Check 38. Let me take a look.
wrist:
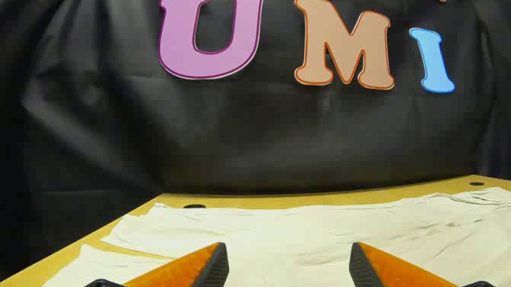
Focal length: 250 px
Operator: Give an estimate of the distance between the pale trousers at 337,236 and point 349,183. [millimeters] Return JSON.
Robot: {"value_mm": 345}
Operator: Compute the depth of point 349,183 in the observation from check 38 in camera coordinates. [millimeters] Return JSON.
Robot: {"value_mm": 629}
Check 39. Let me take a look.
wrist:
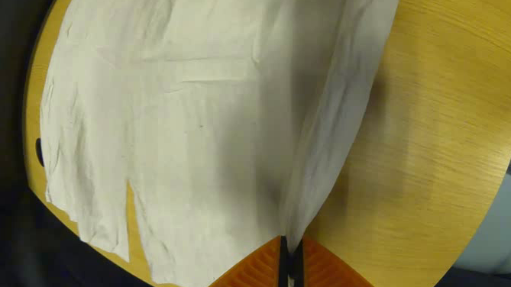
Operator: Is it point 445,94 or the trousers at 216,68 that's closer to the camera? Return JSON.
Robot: {"value": "point 445,94"}
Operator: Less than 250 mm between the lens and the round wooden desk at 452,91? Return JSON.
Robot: {"value": true}
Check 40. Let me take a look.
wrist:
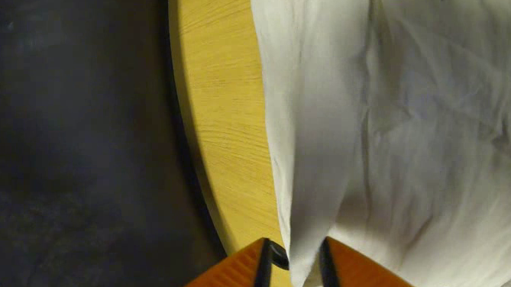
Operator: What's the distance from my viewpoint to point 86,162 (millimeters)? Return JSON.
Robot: {"value_mm": 246}
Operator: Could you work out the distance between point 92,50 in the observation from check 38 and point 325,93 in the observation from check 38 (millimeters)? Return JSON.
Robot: {"value_mm": 667}
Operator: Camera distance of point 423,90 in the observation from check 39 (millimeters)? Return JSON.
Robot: {"value_mm": 138}
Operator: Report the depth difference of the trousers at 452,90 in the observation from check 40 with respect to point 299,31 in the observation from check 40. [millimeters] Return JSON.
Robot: {"value_mm": -38}
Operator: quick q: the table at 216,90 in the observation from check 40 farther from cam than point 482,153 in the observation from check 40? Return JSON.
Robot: {"value": true}
